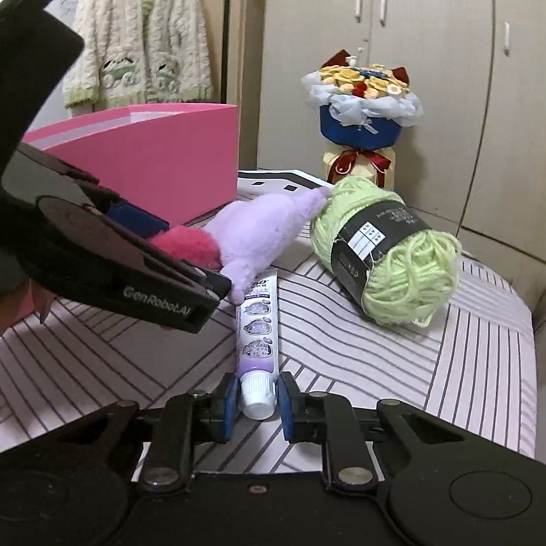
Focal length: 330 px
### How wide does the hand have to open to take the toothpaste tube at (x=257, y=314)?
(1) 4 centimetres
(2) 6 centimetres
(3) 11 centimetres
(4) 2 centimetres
(4)

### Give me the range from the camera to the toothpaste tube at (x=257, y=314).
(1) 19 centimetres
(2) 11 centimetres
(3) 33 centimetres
(1)

